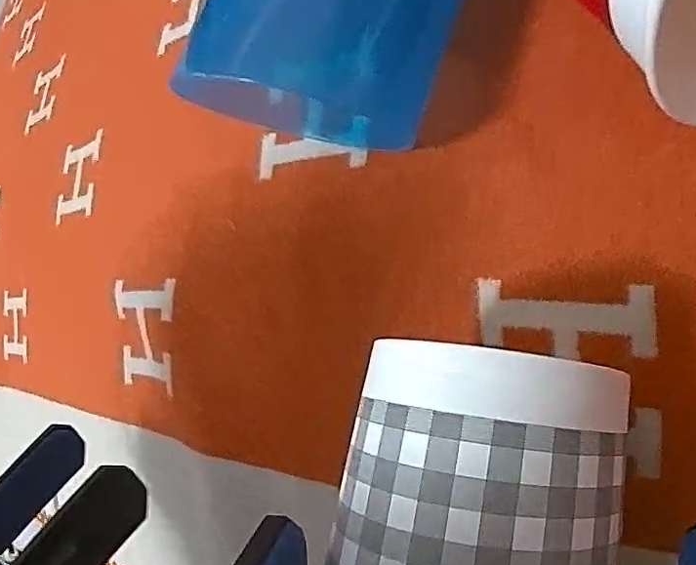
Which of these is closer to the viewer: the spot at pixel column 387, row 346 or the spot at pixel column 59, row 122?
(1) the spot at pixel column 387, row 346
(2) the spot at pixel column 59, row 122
1

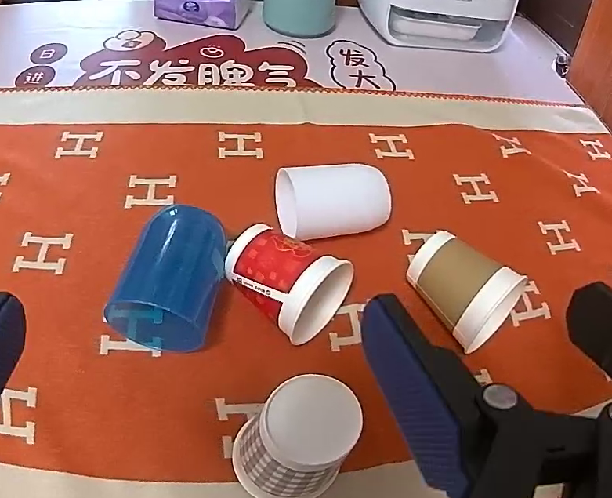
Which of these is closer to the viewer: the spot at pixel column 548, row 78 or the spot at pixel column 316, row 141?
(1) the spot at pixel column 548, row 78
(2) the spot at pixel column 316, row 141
2

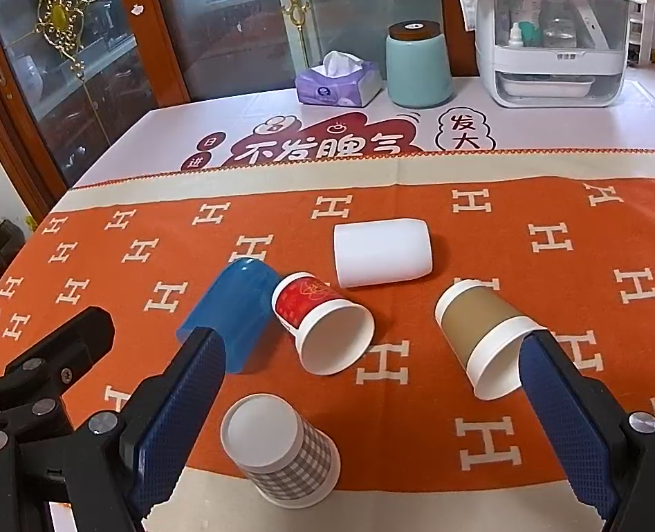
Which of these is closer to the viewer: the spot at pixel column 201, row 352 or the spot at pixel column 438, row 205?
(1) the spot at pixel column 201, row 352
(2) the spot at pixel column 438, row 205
1

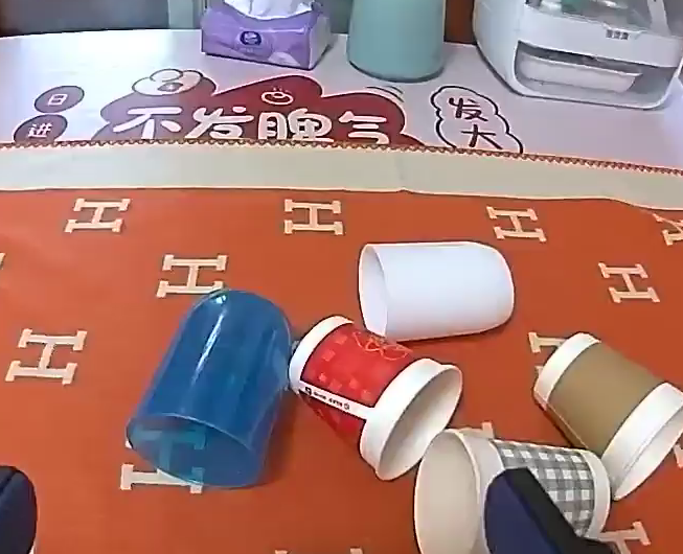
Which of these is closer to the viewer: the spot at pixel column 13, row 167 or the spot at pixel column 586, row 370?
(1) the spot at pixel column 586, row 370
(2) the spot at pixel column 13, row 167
1

